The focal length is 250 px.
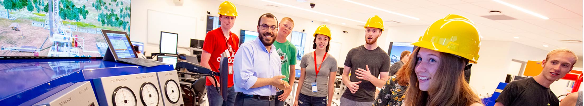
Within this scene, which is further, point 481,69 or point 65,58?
point 481,69

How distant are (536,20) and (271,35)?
22.9 ft

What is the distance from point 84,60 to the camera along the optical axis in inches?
46.9

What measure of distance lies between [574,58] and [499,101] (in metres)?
0.69

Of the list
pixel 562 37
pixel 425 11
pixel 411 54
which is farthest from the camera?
pixel 562 37

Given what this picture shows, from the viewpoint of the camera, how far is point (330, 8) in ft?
23.6

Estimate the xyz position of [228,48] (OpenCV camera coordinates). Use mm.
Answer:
(-586, -38, 2299)

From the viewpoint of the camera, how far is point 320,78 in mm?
2887

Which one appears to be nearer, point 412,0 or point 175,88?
point 175,88

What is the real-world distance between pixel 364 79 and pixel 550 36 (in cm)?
980

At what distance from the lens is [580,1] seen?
12.4 feet

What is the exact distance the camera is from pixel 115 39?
1.29 metres

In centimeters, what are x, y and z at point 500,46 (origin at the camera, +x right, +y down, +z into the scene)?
(897, -28, 1069)

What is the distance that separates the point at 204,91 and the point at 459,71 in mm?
2650

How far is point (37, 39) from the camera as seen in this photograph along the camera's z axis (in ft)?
3.38

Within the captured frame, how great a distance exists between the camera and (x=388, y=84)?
161 cm

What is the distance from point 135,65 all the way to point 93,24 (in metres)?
0.35

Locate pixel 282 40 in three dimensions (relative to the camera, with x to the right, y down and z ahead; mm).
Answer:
(-101, -131, 2537)

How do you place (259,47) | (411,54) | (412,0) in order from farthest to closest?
(412,0), (259,47), (411,54)

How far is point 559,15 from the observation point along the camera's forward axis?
499cm

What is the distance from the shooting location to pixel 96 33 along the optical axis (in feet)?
4.18

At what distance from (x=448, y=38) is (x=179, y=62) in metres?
1.28

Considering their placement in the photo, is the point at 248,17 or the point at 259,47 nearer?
the point at 259,47
